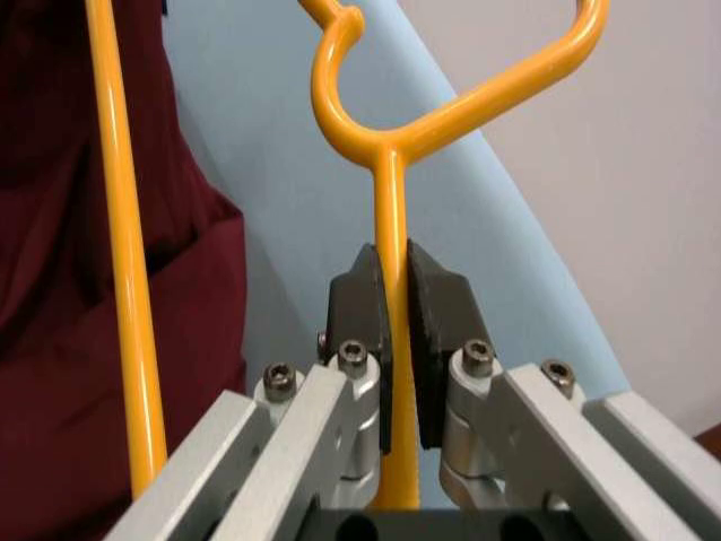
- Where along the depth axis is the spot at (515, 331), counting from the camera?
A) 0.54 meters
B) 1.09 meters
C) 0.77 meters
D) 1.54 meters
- A
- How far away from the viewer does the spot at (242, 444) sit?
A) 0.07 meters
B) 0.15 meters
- A
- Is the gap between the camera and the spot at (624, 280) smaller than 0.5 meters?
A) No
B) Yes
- A
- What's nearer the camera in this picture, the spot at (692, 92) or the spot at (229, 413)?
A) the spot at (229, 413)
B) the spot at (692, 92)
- A
